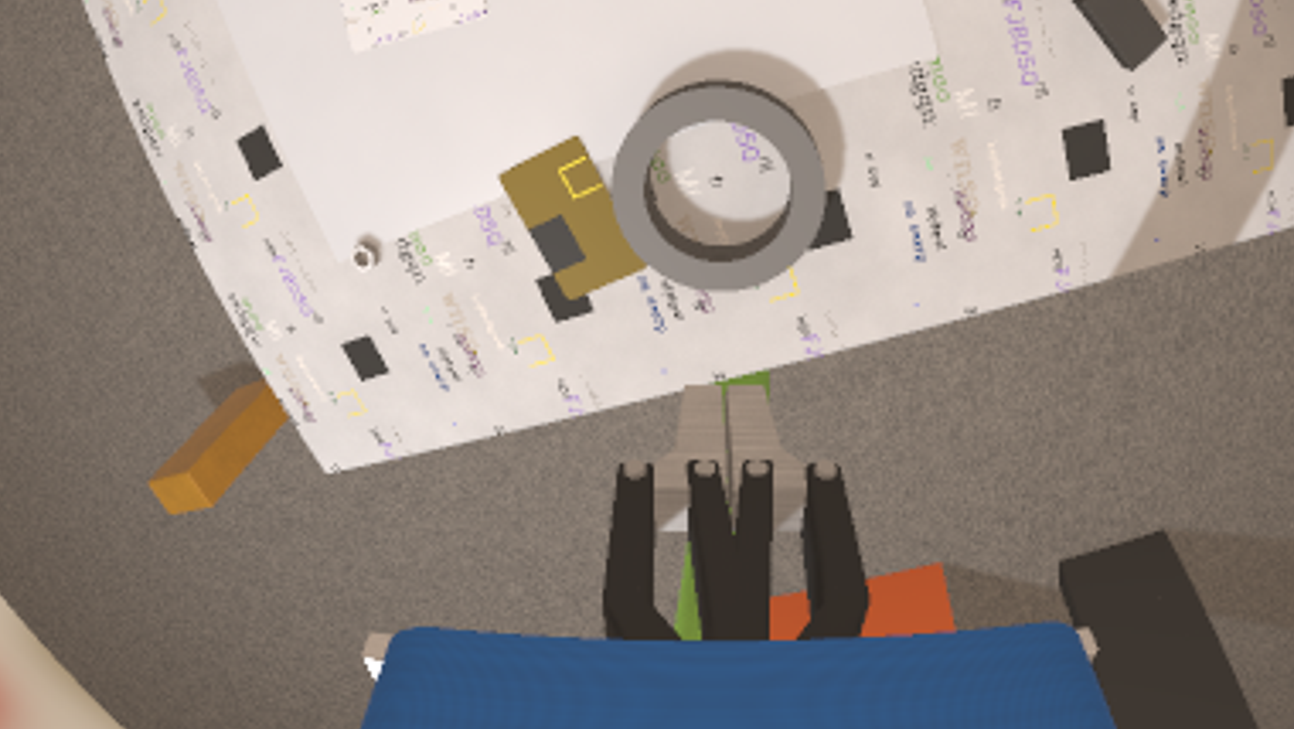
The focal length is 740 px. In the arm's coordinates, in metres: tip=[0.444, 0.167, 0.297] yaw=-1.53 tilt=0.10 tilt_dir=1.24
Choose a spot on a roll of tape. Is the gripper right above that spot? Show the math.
Roll of tape: at (686, 250)
Where the gripper would land: (745, 169)
Error right in the picture ≈ -0.030 m
Error up in the picture ≈ -0.041 m
Picture right, in the arm's axes = (cos(yaw), sin(yaw)) = (cos(-1.53), sin(-1.53)) = (0.041, -0.999)
Picture up, in the arm's axes = (-sin(yaw), cos(yaw)) = (0.999, 0.041)
Move = error right * picture right + error up * picture up = -0.030 * (0.041, -0.999) + (-0.041) * (0.999, 0.041) = (-0.042, 0.028) m
Target = tip + move = (0.444, 0.167) + (-0.042, 0.028) = (0.402, 0.195) m
Distance to move = sqrt((-0.042)^2 + 0.028^2) = 0.050 m
Lined up (within 0.02 m)? 0.050 >= 0.02, so no
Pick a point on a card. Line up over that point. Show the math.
Card: at (570, 219)
Where the gripper would land: (745, 169)
Error right in the picture ≈ -0.097 m
Error up in the picture ≈ -0.032 m
Picture right, in the arm's axes = (cos(yaw), sin(yaw)) = (cos(-1.53), sin(-1.53)) = (0.041, -0.999)
Picture up, in the arm's axes = (-sin(yaw), cos(yaw)) = (0.999, 0.041)
Move = error right * picture right + error up * picture up = -0.097 * (0.041, -0.999) + (-0.032) * (0.999, 0.041) = (-0.036, 0.096) m
Target = tip + move = (0.444, 0.167) + (-0.036, 0.096) = (0.408, 0.263) m
Distance to move = sqrt((-0.036)^2 + 0.096^2) = 0.103 m
Lined up to begin with (within 0.02 m)? 0.103 >= 0.02, so no
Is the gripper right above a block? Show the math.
Block: at (1122, 18)
Where the gripper would land: (745, 169)
Error right in the picture ≈ 0.193 m
Error up in the picture ≈ 0.104 m
Picture right, in the arm's axes = (cos(yaw), sin(yaw)) = (cos(-1.53), sin(-1.53)) = (0.041, -0.999)
Picture up, in the arm's axes = (-sin(yaw), cos(yaw)) = (0.999, 0.041)
Move = error right * picture right + error up * picture up = 0.193 * (0.041, -0.999) + 0.104 * (0.999, 0.041) = (0.112, -0.189) m
Target = tip + move = (0.444, 0.167) + (0.112, -0.189) = (0.556, -0.022) m
Distance to move = sqrt(0.112^2 + (-0.189)^2) = 0.220 m
Lined up (within 0.02 m)? 0.220 >= 0.02, so no
